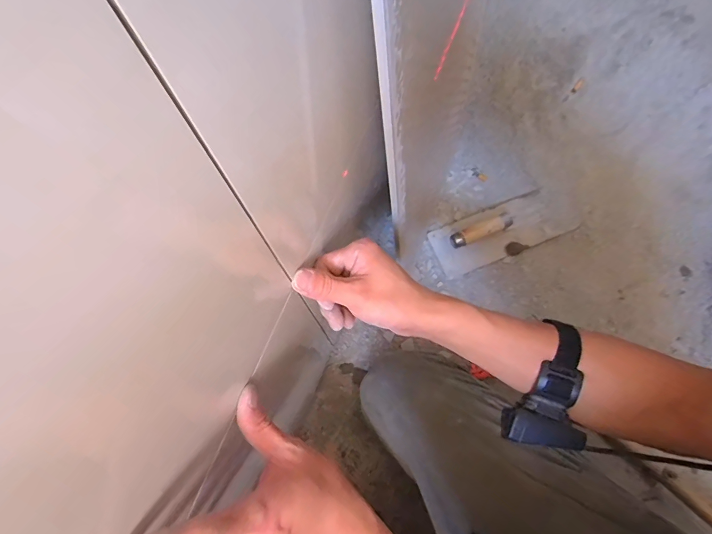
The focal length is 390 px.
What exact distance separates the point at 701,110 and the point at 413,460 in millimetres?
843

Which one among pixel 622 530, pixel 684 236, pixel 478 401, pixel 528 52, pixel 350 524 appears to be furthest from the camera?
pixel 528 52

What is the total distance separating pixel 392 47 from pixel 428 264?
58.5 cm

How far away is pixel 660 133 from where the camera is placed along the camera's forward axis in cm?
77.3

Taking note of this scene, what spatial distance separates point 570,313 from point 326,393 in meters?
0.49

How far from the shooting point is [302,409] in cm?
69.5

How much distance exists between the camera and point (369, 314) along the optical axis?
1.132 ft

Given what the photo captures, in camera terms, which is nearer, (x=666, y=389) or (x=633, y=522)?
(x=666, y=389)

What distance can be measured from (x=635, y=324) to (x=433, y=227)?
1.380 ft

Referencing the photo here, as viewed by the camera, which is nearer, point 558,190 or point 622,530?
point 622,530

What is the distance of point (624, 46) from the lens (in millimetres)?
808

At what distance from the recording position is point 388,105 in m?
0.28

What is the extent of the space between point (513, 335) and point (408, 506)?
0.44 m

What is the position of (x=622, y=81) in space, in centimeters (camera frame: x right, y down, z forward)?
(53.8, -37.6, 79.4)

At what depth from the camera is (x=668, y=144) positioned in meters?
0.77

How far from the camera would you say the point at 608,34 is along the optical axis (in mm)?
818

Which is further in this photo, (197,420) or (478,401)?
(197,420)

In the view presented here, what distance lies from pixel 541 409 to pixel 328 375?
0.43 m

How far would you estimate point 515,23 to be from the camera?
33.05 inches

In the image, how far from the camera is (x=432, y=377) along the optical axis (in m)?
0.56

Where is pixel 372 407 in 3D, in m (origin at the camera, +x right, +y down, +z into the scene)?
(0.025, 0.212, 0.594)

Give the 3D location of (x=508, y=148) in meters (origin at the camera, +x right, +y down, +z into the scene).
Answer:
(0.321, -0.250, 0.828)

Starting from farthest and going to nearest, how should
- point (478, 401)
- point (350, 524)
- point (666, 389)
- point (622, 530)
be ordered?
point (478, 401), point (622, 530), point (666, 389), point (350, 524)
